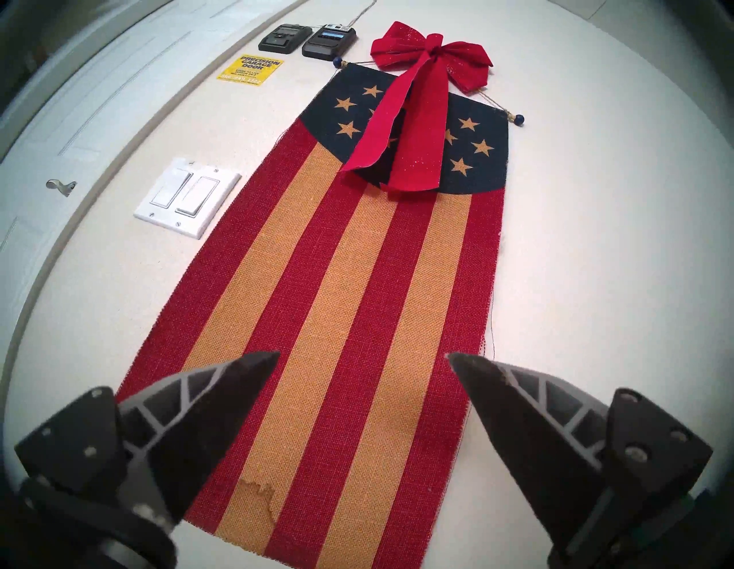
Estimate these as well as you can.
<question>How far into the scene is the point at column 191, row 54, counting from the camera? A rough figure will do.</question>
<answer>573 millimetres</answer>
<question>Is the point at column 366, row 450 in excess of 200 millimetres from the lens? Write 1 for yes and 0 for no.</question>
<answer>1</answer>
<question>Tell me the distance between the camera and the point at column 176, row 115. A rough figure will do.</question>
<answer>409 millimetres</answer>
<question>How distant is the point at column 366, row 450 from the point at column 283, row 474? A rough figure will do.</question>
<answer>84 millimetres</answer>
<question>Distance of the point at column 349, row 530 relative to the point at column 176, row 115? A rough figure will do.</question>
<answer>623 millimetres</answer>
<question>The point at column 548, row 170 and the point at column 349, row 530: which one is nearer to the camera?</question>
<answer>the point at column 349, row 530</answer>
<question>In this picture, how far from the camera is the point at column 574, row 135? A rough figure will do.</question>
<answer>486 millimetres</answer>
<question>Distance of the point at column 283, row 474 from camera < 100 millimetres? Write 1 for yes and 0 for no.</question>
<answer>0</answer>
